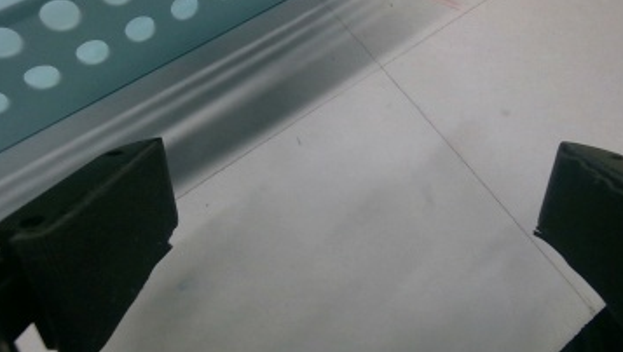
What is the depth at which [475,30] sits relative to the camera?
144 mm

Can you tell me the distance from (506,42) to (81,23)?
141 mm

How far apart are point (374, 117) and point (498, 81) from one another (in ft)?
0.16

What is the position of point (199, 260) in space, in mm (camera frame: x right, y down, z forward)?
(-33, 25, 114)

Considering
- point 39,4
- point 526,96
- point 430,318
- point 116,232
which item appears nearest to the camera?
point 116,232

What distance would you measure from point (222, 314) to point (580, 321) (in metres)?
0.11

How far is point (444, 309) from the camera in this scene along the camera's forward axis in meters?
0.11

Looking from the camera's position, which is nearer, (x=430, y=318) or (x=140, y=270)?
(x=140, y=270)

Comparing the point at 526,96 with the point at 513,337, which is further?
the point at 526,96

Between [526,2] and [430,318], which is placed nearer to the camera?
[430,318]

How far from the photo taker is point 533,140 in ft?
0.42

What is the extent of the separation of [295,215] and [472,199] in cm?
5.8

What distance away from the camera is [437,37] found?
0.14 m

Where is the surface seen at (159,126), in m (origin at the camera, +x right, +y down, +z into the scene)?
(-0.050, -0.016, 0.128)

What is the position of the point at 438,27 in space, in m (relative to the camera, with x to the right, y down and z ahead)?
(0.049, -0.057, 0.144)

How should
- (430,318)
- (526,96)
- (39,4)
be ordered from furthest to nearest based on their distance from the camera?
(526,96) → (430,318) → (39,4)

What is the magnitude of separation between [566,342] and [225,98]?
13.3 cm

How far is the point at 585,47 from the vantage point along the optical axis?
143mm

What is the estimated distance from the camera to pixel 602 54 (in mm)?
142

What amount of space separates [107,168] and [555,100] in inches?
5.72

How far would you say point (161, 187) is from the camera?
0.08 m

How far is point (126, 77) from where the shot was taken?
0.13 meters

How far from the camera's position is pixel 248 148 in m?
0.13
